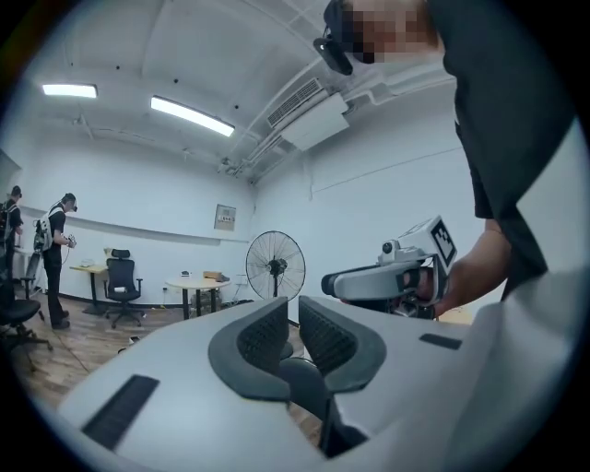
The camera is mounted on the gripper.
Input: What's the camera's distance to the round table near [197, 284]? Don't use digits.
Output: One hundred sixty centimetres.
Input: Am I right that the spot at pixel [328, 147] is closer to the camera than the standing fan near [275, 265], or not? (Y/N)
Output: N.
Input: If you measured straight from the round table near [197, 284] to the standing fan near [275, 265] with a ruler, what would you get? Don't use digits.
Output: One hundred fourteen centimetres.
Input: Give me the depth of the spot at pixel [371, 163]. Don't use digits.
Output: One hundred fifty-six centimetres.
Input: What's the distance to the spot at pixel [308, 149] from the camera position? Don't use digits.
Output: Two hundred forty-four centimetres.
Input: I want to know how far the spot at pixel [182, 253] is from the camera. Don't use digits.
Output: Two hundred forty centimetres.
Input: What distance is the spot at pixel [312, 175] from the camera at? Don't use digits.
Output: Two hundred twenty-nine centimetres.
